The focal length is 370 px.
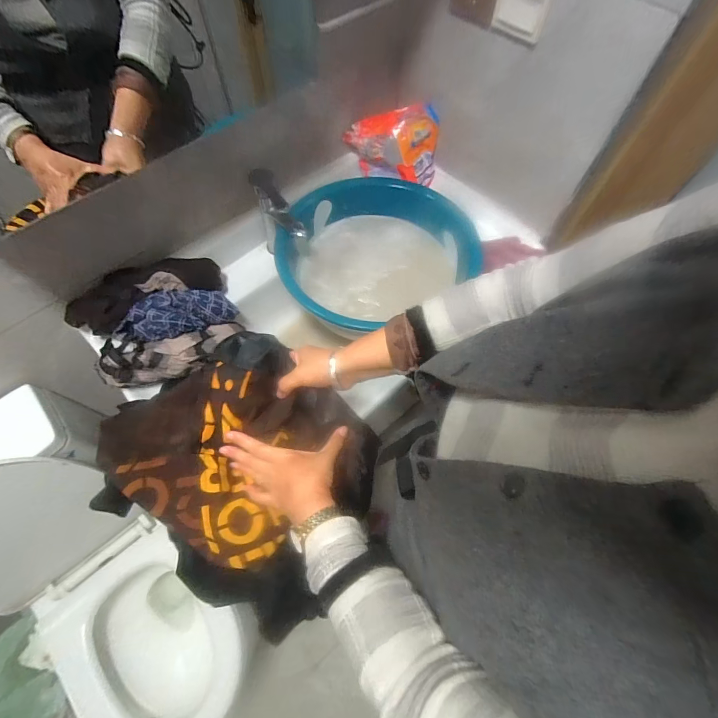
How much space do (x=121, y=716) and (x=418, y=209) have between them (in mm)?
1221

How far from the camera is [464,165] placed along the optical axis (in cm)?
80.4

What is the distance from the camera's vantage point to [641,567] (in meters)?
0.156

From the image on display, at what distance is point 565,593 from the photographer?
179 mm

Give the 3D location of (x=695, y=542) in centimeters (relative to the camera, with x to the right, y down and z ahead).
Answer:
(12.6, 6.9, 14.2)

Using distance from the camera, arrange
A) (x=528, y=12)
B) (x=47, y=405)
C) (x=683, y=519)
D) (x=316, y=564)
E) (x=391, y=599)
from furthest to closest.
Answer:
(x=47, y=405) → (x=528, y=12) → (x=316, y=564) → (x=391, y=599) → (x=683, y=519)

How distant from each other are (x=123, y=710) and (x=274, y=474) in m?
0.729

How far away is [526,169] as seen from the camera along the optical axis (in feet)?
2.317

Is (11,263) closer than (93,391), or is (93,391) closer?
(11,263)

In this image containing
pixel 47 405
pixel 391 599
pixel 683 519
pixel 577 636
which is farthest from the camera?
pixel 47 405

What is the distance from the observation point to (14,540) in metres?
0.715

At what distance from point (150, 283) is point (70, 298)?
0.141m

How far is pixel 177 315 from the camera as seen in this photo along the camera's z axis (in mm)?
650

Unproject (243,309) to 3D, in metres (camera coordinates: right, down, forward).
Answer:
(-0.246, -0.107, 0.793)

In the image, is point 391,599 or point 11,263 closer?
point 391,599

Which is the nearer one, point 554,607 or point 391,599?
point 554,607

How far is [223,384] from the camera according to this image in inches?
20.57

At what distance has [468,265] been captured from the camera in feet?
2.570

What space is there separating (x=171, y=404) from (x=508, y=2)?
0.813 meters

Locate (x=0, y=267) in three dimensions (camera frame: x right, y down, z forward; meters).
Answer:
(-0.526, -0.134, 0.544)

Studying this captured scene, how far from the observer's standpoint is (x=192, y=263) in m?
0.707

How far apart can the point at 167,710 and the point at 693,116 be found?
5.153 ft

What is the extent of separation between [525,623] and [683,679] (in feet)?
0.227
